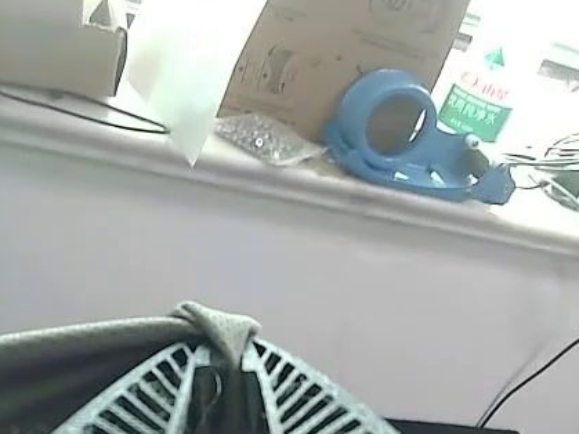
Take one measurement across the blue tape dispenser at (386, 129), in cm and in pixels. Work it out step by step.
Real size ≈ 13.0 cm
Edge pixels: (345, 91), (461, 200)
Size in pixels = √((461 − 345)² + (200 − 91)²) = 159 px
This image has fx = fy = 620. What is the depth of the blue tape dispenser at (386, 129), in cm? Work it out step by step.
Distance = focal length × real size / size in pixels = 620 × 13.0 / 159 = 50.7 cm
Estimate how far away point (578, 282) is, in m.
0.58
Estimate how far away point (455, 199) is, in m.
0.52
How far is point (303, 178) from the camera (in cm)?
49.4
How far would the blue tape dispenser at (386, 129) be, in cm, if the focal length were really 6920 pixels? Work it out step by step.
Distance = focal length × real size / size in pixels = 6920 × 13.0 / 159 = 565.8 cm
